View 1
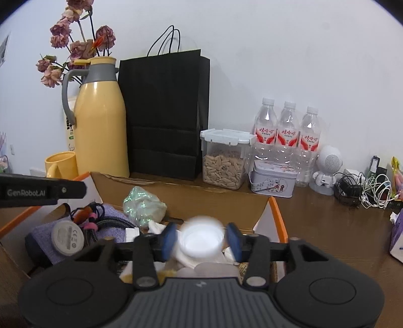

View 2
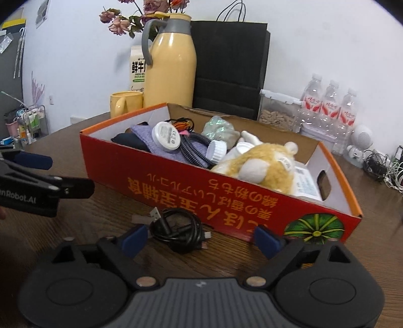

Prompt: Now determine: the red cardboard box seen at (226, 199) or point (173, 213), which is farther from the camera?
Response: point (173, 213)

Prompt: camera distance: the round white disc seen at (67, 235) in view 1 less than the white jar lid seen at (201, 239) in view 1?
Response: no

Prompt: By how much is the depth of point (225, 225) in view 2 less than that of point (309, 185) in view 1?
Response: 0.311 m

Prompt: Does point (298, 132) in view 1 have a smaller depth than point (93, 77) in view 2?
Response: yes

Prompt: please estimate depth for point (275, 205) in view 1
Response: 0.236 m

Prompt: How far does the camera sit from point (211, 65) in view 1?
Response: 0.462 m

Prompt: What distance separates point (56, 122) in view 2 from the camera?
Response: 1.181 m

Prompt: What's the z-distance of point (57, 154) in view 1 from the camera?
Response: 0.404 m

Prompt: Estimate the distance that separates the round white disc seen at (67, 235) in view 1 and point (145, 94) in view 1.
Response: 0.401 m

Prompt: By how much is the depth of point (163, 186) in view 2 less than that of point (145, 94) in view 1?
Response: 0.256 m

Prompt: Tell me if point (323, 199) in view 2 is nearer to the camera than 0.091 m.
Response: no

